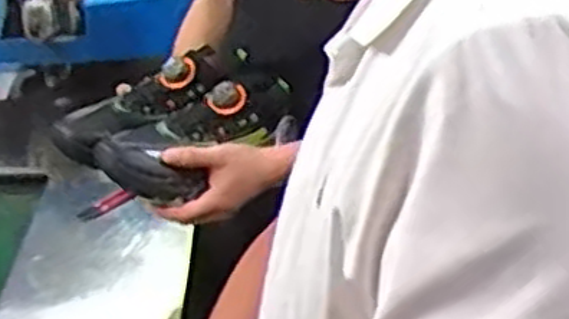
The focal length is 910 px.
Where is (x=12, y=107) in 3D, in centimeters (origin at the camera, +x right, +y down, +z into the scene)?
(-47.8, -9.3, 163.9)

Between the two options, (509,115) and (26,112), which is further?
(26,112)

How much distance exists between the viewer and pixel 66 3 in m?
1.441

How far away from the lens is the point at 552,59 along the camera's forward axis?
34.3 cm

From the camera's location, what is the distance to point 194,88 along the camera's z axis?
3.326 feet

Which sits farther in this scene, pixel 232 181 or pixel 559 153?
pixel 232 181

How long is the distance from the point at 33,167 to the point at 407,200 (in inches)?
44.57

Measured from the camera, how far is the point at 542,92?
34.2 cm

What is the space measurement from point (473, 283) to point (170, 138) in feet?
2.071

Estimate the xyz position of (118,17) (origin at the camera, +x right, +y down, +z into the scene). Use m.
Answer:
(-0.260, -0.222, 1.443)

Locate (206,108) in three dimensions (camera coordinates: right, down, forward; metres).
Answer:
(-0.083, -0.055, 0.982)

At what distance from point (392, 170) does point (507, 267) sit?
6.9cm

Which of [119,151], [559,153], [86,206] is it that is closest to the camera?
[559,153]

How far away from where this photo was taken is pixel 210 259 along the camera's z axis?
1.071 meters

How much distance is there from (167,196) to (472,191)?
637mm

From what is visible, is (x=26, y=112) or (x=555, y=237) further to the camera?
(x=26, y=112)

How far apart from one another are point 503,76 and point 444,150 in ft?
0.127

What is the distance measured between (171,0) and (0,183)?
1.294 feet

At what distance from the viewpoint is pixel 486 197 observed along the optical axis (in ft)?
1.165

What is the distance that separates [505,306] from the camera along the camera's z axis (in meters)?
0.355

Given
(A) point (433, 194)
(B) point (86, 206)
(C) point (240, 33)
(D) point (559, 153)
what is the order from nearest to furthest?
(D) point (559, 153), (A) point (433, 194), (C) point (240, 33), (B) point (86, 206)

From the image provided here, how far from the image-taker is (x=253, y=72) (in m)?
1.051

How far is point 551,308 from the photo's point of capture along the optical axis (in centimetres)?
34.7
